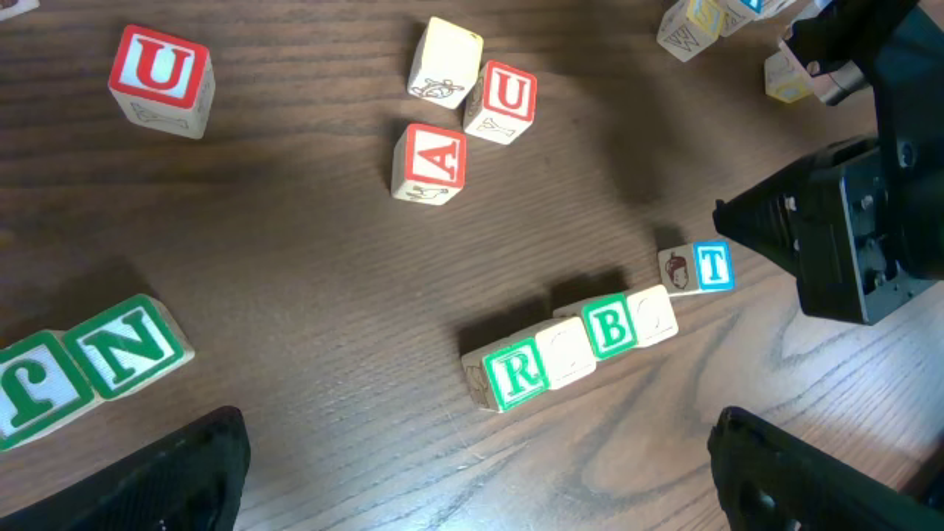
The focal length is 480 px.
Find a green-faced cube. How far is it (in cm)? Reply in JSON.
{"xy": [129, 345], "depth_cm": 17.4}
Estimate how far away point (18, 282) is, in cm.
18.9
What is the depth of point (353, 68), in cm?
25.8
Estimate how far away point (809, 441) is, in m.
0.346
